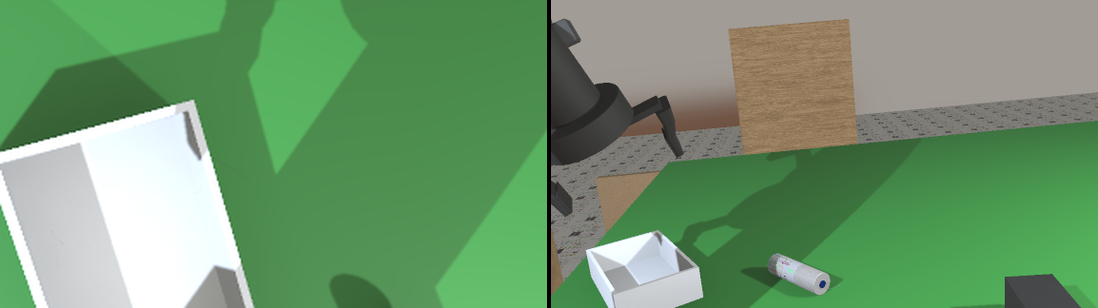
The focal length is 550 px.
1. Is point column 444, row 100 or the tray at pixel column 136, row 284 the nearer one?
the tray at pixel column 136, row 284
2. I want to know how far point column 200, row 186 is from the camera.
The depth is 0.226 meters.
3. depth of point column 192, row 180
0.235 meters.
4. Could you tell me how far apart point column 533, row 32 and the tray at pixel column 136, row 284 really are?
Best guess: 0.259 meters.
